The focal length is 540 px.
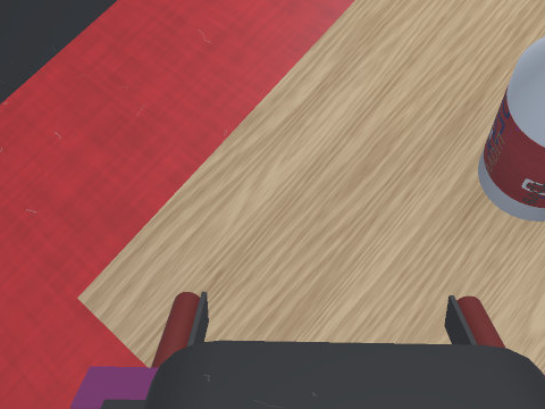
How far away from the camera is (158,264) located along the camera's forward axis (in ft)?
0.882

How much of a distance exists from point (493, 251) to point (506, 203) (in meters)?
0.023

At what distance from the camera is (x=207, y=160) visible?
0.289 meters

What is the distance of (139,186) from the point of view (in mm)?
291

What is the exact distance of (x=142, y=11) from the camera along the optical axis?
344 millimetres

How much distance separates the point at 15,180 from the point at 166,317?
4.98 inches

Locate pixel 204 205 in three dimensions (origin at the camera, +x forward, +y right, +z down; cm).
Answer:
(27.8, -3.5, 0.0)

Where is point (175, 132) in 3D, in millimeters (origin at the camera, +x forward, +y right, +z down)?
(302, -54, -40)

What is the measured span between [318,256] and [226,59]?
0.135 metres

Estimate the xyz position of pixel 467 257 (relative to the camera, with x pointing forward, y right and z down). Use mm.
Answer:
(246, 89, 24)

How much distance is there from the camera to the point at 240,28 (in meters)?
0.326

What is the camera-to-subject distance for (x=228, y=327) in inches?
9.83

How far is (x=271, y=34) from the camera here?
32.0cm

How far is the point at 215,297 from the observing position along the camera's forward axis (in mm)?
257

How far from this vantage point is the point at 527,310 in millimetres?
232

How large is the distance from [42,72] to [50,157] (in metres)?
0.065

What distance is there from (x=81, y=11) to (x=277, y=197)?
1.311m
